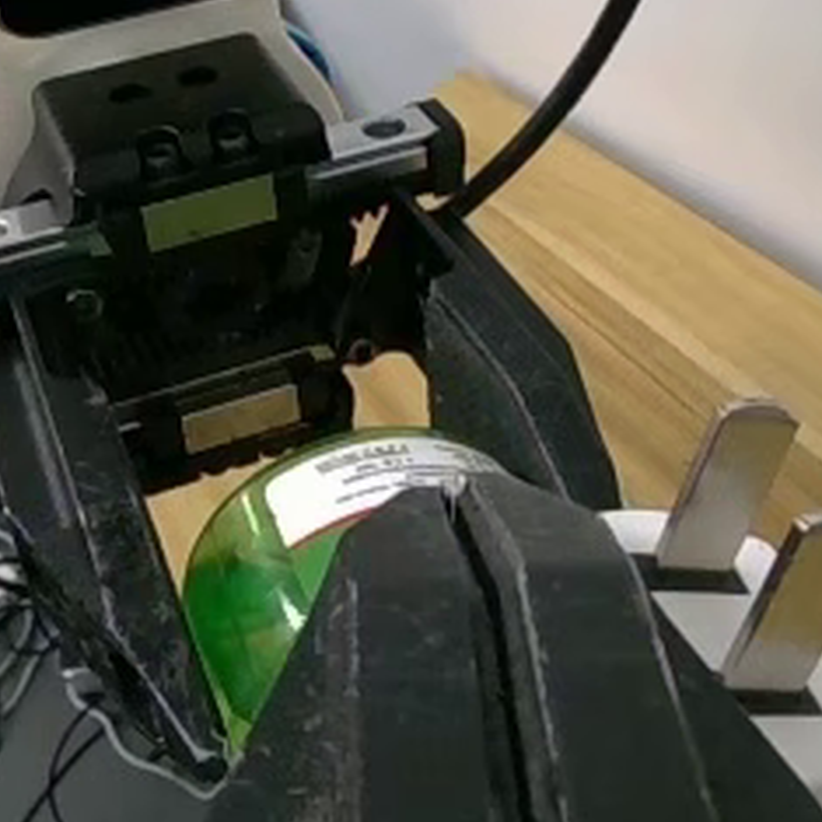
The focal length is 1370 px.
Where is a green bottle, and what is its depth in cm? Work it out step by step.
Position in the image: (267, 543)
Edges: (200, 660), (410, 431)
Size in pixels = √((410 − 200)² + (660 − 431)²) = 311 px
Real size ≈ 3.5 cm
Distance from the camera = focal length × real size ÷ size in pixels = 1370 × 3.5 ÷ 311 = 15.4 cm
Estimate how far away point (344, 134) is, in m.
0.195
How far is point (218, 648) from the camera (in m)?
0.142
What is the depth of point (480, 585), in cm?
8.0
